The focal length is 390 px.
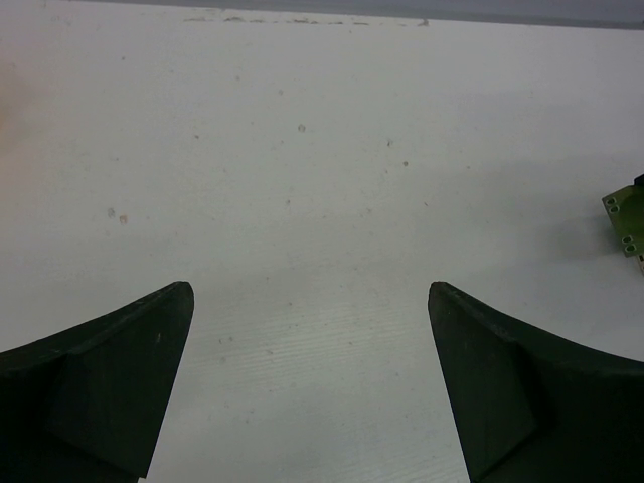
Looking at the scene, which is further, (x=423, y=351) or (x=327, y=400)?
(x=423, y=351)

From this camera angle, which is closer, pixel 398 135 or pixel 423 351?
pixel 423 351

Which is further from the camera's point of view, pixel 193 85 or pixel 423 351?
pixel 193 85

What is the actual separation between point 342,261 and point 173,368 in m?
0.219

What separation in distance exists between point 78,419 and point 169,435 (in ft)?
0.689

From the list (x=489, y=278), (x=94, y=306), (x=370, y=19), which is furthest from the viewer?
(x=370, y=19)

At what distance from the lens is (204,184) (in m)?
0.337

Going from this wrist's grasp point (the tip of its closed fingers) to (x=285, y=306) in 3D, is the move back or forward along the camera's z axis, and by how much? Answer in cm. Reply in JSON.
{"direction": "forward", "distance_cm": 16.4}

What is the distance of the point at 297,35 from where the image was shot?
429 millimetres

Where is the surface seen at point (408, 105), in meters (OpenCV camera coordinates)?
(0.087, -0.152, 0.425)

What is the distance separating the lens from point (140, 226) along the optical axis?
0.312 metres

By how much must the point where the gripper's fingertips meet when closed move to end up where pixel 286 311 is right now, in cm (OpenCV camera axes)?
(-2.5, 2.9, 16.3)

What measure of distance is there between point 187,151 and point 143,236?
8.8cm

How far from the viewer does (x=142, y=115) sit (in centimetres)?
35.0

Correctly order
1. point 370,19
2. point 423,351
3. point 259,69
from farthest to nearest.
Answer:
point 370,19
point 259,69
point 423,351

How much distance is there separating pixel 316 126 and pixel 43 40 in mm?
262

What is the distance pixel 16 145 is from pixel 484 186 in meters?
0.427

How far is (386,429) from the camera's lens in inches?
11.60

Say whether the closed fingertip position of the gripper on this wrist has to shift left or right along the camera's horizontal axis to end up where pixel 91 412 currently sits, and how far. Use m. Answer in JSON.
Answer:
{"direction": "left", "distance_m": 0.044}

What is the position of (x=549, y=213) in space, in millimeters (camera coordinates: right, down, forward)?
(237, -33, 416)

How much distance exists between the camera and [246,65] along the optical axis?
39.8 cm

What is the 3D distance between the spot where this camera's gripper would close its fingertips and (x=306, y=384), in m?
0.167

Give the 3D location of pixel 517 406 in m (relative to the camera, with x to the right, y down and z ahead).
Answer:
(0.041, 0.035, 0.083)

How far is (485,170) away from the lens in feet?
1.364

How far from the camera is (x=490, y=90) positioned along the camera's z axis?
0.466 m

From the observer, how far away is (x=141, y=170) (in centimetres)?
33.0

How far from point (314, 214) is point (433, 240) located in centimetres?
11.4
